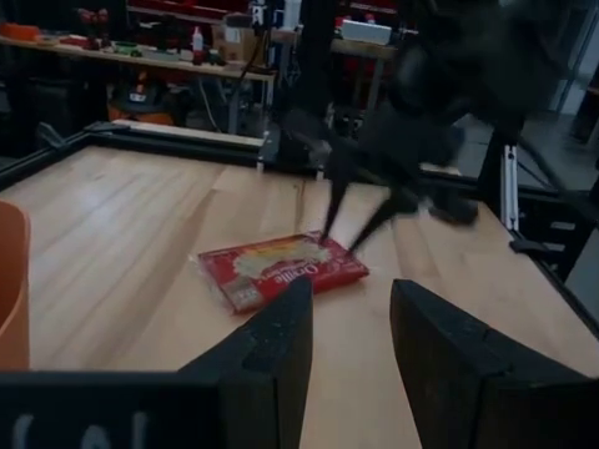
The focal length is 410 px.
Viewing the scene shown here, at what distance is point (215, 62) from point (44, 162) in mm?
2683

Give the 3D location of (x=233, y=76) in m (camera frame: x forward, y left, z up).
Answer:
(2.848, 0.452, 1.031)

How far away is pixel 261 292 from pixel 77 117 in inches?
116.72

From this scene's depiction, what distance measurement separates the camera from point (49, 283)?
0.379 m

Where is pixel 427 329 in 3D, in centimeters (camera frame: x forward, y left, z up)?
(7.7, -2.5, -2.0)

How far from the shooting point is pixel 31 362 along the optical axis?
300 millimetres

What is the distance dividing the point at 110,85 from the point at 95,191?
9.208 ft

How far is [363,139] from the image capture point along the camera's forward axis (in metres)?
0.352

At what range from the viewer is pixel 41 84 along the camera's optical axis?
107.26 inches

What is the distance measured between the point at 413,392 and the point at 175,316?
309 mm

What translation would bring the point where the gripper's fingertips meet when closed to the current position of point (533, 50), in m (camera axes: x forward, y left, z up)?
(0.163, -0.147, 0.141)

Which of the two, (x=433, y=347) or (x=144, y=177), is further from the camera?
(x=144, y=177)

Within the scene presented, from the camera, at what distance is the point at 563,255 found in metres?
0.734

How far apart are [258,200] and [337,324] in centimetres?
28.1

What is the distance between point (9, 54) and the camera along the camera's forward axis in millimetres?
2803

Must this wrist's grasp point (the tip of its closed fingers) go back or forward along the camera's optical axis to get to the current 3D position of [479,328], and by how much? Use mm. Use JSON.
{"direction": "back", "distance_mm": 36}

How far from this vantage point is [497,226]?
2.059 feet

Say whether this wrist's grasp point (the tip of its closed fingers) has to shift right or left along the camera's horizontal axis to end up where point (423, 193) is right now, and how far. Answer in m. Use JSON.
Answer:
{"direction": "right", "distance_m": 0.092}

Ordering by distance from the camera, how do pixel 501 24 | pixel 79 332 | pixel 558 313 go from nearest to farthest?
1. pixel 501 24
2. pixel 79 332
3. pixel 558 313

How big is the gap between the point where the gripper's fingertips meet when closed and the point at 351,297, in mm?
315

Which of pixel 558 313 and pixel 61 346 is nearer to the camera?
pixel 61 346

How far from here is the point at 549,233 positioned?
0.720 metres

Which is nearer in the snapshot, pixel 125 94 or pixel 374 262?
pixel 374 262

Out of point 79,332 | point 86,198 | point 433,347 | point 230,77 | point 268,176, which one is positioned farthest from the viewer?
point 230,77

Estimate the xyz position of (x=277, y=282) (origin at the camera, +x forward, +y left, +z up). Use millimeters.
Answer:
(408, 21, -58)

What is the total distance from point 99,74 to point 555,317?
10.658 feet

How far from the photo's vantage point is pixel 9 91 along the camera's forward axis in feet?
8.950
